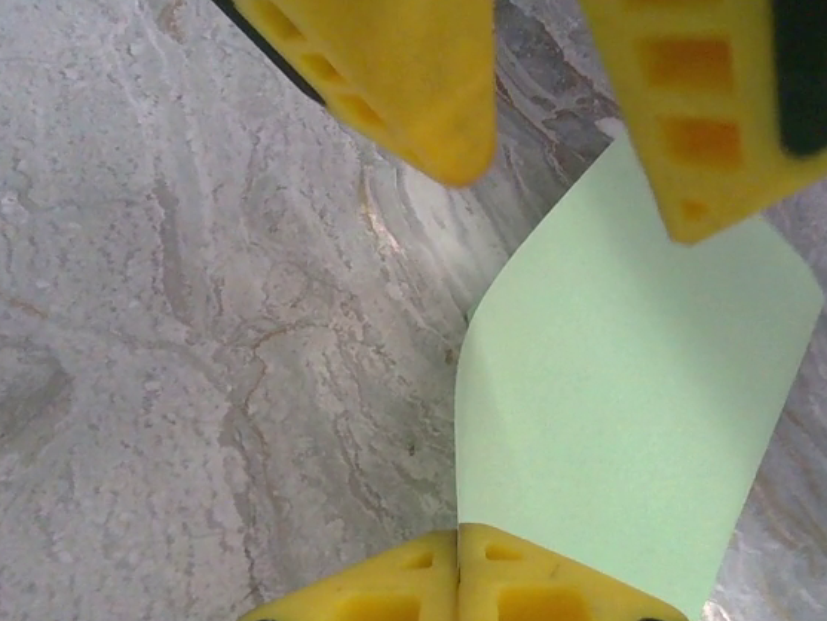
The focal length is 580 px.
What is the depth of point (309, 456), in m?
0.142
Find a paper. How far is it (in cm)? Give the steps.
Pixel: (630, 358)
Endpoints: (480, 304), (774, 426)
Size in the image = sqrt((774 - 480)^2 + (426 - 304)^2) = 318 px
Physical size ≈ 10.2 cm
Depth = focal length * physical size / size in the image = 580 * 10.2 / 318 = 18.6 cm
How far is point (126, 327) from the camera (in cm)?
14.4
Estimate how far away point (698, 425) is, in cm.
17.1
